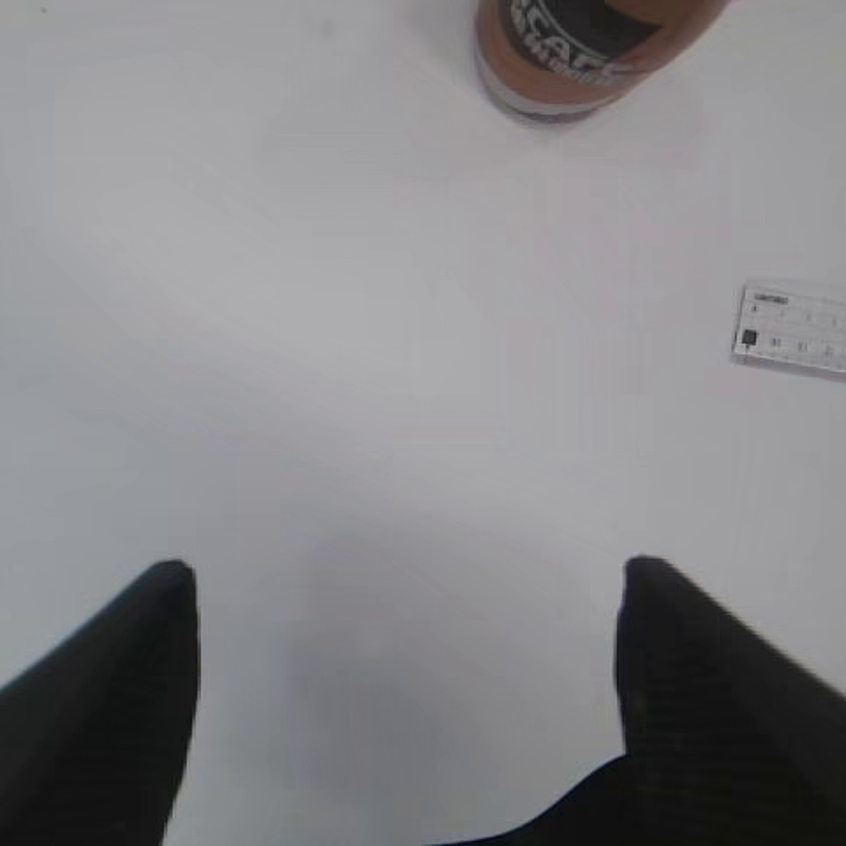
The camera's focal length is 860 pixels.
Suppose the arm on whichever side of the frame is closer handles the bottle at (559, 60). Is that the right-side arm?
yes
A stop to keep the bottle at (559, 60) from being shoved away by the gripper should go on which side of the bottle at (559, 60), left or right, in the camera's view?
right
